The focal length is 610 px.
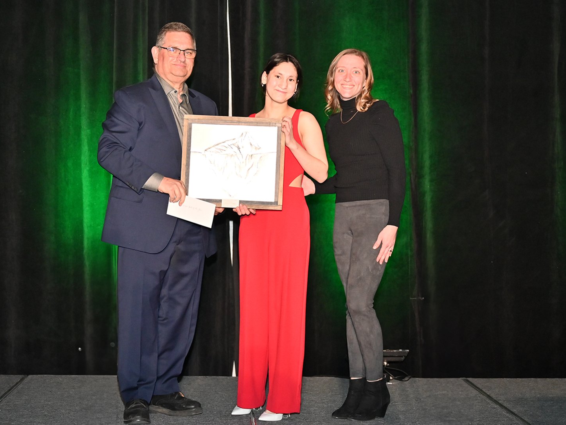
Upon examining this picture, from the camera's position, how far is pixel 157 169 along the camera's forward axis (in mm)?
2794

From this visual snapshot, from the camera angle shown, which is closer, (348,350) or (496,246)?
(348,350)

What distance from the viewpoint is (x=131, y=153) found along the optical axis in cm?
277

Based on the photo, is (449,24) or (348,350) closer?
(348,350)

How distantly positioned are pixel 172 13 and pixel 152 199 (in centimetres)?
133

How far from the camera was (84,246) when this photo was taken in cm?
360

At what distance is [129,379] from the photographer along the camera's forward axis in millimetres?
2792

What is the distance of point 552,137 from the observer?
146 inches

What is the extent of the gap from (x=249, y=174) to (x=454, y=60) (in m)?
1.72

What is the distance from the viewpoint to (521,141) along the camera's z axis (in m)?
3.70

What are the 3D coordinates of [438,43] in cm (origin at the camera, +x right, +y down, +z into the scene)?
(93, -101, 367)

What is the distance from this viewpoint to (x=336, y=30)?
3638mm

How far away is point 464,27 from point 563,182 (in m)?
1.11

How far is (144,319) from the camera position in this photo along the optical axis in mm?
2837

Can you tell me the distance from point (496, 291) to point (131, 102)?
2389 mm

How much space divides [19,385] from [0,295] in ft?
1.91

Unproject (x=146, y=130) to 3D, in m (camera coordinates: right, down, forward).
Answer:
(-0.63, -0.38, 2.79)

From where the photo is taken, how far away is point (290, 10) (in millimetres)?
3597

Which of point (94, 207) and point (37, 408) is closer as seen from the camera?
point (37, 408)

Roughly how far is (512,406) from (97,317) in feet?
7.64

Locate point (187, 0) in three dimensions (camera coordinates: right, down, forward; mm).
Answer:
(-557, -1236, 3530)
